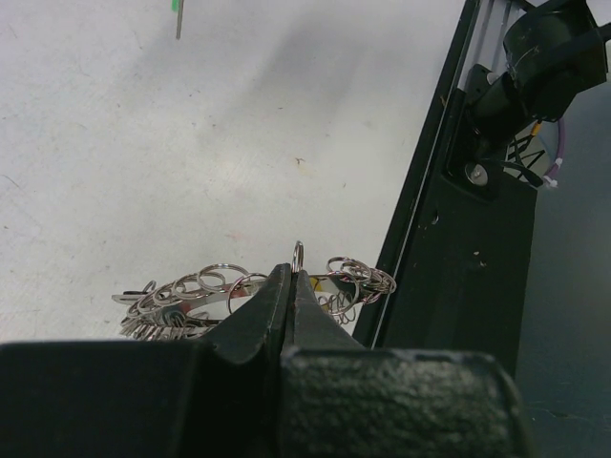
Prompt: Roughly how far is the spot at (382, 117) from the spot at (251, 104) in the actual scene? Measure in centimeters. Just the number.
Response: 14.6

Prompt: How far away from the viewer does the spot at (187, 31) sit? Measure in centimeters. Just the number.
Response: 37.6

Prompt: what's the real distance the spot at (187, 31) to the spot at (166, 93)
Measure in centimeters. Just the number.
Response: 8.3

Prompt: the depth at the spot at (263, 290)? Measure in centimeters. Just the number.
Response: 11.4

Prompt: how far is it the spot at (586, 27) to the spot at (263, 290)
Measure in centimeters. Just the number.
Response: 37.4

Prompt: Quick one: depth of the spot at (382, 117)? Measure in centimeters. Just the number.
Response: 41.5

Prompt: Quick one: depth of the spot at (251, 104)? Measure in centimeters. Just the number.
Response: 36.7

